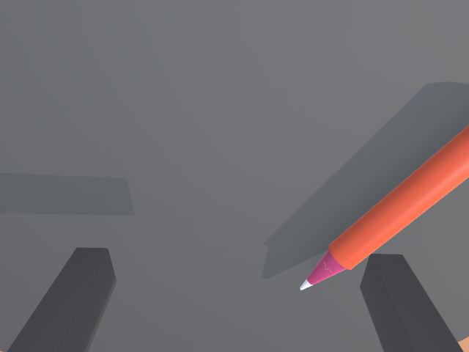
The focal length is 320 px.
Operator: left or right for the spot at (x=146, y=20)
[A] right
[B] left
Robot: B
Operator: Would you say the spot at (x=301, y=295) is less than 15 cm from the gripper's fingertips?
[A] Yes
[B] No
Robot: A
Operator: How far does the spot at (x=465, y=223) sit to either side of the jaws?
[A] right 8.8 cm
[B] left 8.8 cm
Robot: A
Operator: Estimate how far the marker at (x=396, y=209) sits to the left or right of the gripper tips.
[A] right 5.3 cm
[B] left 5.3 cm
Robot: A
